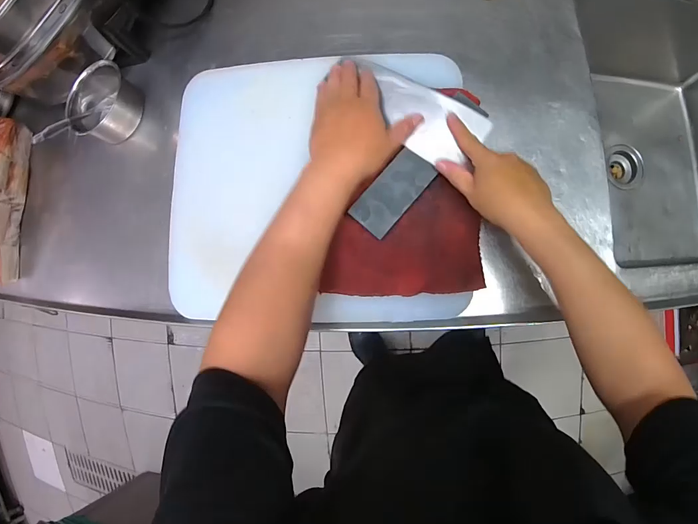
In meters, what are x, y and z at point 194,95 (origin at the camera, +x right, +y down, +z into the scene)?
(-0.238, -0.236, 0.536)

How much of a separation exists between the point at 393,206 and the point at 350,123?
110 millimetres

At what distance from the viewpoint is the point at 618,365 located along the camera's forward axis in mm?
296

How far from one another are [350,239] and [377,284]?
2.44 inches

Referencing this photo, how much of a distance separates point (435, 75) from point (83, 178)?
0.616m

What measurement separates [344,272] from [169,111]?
0.393m

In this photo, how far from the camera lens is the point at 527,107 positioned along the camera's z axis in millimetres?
510

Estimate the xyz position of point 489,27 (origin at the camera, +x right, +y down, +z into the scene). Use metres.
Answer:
(0.209, -0.364, 0.530)

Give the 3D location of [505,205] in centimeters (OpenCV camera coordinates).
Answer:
(15.9, -5.6, 39.0)

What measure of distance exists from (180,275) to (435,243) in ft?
1.114

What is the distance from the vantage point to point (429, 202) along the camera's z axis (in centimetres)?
48.3

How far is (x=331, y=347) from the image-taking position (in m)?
1.436

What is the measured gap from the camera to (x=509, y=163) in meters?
0.398

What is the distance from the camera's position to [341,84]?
18.00 inches

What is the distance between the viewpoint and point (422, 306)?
0.486 meters

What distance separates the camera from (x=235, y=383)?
300 millimetres

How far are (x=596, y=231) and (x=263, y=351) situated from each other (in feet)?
1.489

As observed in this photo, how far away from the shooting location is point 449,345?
815mm
